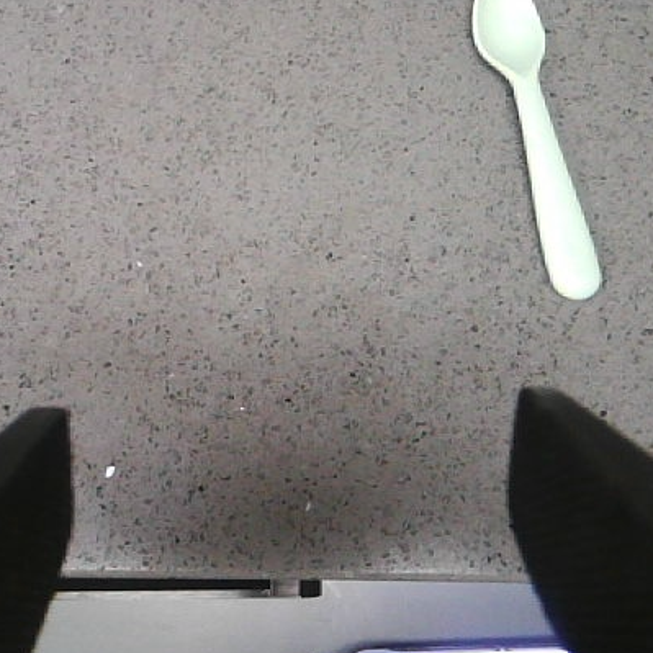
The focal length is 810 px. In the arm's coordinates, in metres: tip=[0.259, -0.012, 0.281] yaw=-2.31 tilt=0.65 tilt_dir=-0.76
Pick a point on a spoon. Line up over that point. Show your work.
Spoon: pixel (508, 27)
Spot straight below the gripper: (268, 465)
Error right in the picture ≈ 0.107 m
Error up in the picture ≈ 0.195 m
Picture right, in the arm's axes = (cos(yaw), sin(yaw)) = (cos(-2.31), sin(-2.31)) = (-0.674, -0.739)
Picture up, in the arm's axes = (-sin(yaw), cos(yaw)) = (0.739, -0.674)
Move = error right · picture right + error up · picture up = 0.107 · (-0.674, -0.739) + 0.195 · (0.739, -0.674) = (0.072, -0.211) m
New position = tip + move = (0.259, -0.012) + (0.072, -0.211) = (0.331, -0.223) m
Distance to move = √(0.072² + (-0.211)²) = 0.223 m
Lined up to begin with (within 0.02 m)? 0.223 ≥ 0.02, so no
